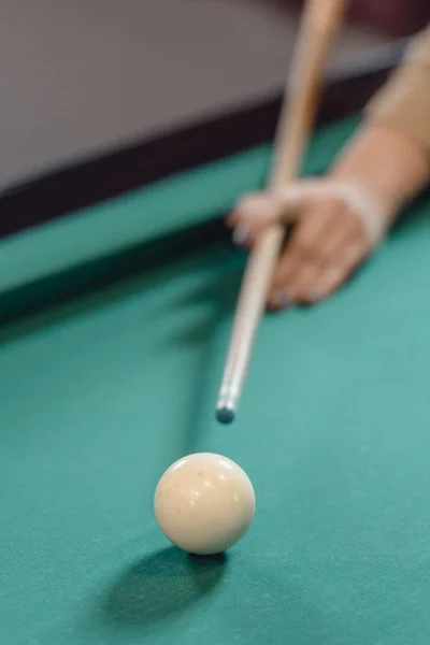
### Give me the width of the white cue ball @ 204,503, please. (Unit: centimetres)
The true width of the white cue ball @ 204,503 is 5.7 centimetres.

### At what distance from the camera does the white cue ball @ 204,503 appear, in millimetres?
The white cue ball @ 204,503 sits 665 millimetres from the camera.

